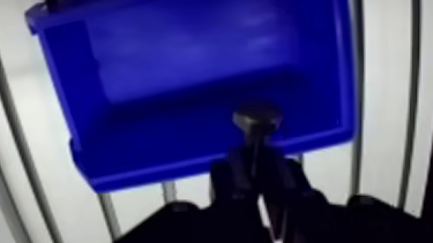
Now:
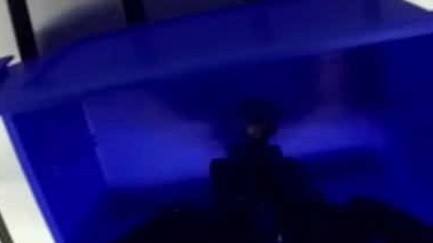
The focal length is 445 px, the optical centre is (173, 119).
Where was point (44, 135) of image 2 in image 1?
[67, 54]
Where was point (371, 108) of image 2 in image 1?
[291, 38]
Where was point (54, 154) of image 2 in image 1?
[73, 69]
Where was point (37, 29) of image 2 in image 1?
out of view
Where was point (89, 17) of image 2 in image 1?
out of view
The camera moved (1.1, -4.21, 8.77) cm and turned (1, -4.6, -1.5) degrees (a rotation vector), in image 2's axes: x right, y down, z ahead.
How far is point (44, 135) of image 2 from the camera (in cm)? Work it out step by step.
In image 1: (67, 54)
Lens distortion: too large to triangulate
Depth by eye ≈ 17.6 cm
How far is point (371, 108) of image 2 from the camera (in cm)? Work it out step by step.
In image 1: (291, 38)
Lens distortion: too large to triangulate
Depth by eye ≈ 19.1 cm
